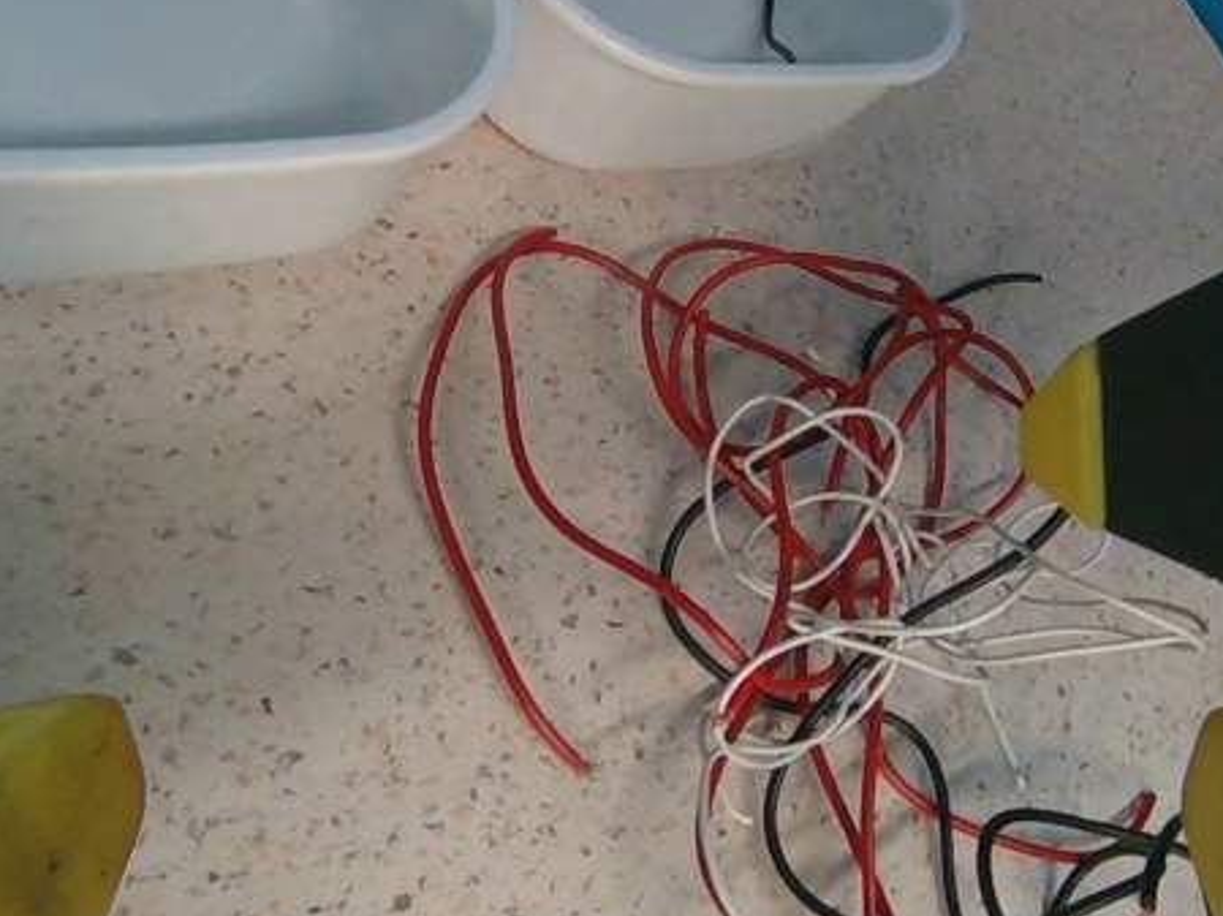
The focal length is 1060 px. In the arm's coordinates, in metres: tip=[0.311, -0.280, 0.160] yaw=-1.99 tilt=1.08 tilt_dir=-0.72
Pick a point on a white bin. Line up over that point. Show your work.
White bin: pixel (648, 69)
Spot straight below the gripper: (304, 879)
Error right in the image ~ 0.038 m
Error up in the image ~ 0.176 m
Image right, in the arm's axes = (cos(yaw), sin(yaw)) = (cos(-1.99), sin(-1.99)) = (-0.407, -0.913)
Image up, in the arm's axes = (-sin(yaw), cos(yaw)) = (0.913, -0.407)
Move = error right * image right + error up * image up = 0.038 * (-0.407, -0.913) + 0.176 * (0.913, -0.407) = (0.145, -0.106) m
Goal = tip + move = (0.311, -0.280) + (0.145, -0.106) = (0.456, -0.386) m
Distance to move = sqrt(0.145**2 + (-0.106)**2) = 0.180 m
Already lined up (within 0.02 m)? 0.180 >= 0.02, so no
